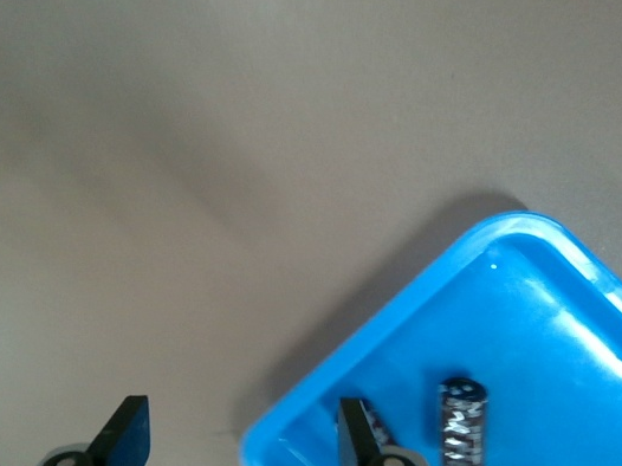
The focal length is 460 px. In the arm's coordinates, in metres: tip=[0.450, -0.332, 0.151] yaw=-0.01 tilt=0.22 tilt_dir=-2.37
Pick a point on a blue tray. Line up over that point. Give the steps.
Blue tray: at (518, 310)
Spot straight below the gripper: (292, 292)
Gap right in the image ≈ 0.146 m
Gap up in the image ≈ -0.006 m
Image right, in the arm's axes = (cos(yaw), sin(yaw)) = (cos(-0.01), sin(-0.01)) = (1.000, -0.010)
Image up, in the arm's axes = (-sin(yaw), cos(yaw)) = (0.010, 1.000)
Move = gap right * image right + gap up * image up = 0.146 * (1.000, -0.010) + (-0.006) * (0.010, 1.000) = (0.146, -0.007) m
Goal = tip + move = (0.450, -0.332) + (0.146, -0.007) = (0.596, -0.339) m
Distance to move = sqrt(0.146^2 + (-0.007)^2) = 0.146 m
Lined up before the move (within 0.02 m)? 0.146 >= 0.02, so no
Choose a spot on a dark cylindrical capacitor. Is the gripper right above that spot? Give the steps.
Dark cylindrical capacitor: at (462, 395)
Spot straight below the gripper: (292, 292)
Gap right in the image ≈ 0.112 m
Gap up in the image ≈ -0.057 m
Image right, in the arm's axes = (cos(yaw), sin(yaw)) = (cos(-0.01), sin(-0.01)) = (1.000, -0.010)
Image up, in the arm's axes = (-sin(yaw), cos(yaw)) = (0.010, 1.000)
Move = gap right * image right + gap up * image up = 0.112 * (1.000, -0.010) + (-0.057) * (0.010, 1.000) = (0.111, -0.058) m
Goal = tip + move = (0.450, -0.332) + (0.111, -0.058) = (0.561, -0.390) m
Distance to move = sqrt(0.111^2 + (-0.058)^2) = 0.125 m
Lined up (within 0.02 m)? 0.125 >= 0.02, so no
